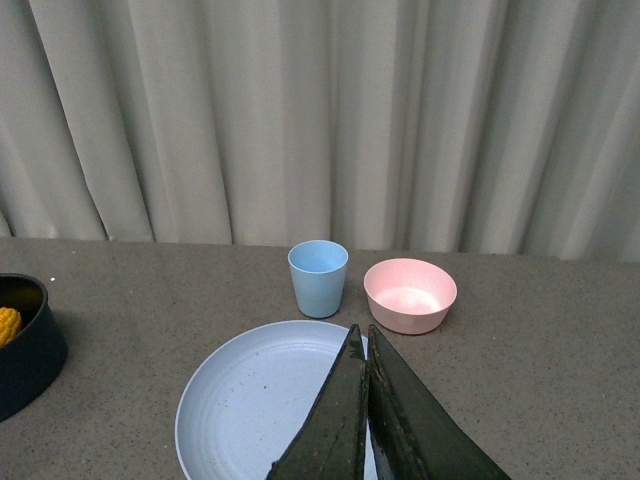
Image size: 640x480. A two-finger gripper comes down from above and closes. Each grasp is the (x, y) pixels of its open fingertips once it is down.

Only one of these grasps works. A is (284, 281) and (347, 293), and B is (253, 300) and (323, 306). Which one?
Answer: A

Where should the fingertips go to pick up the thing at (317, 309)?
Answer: [[291, 291], [351, 280]]

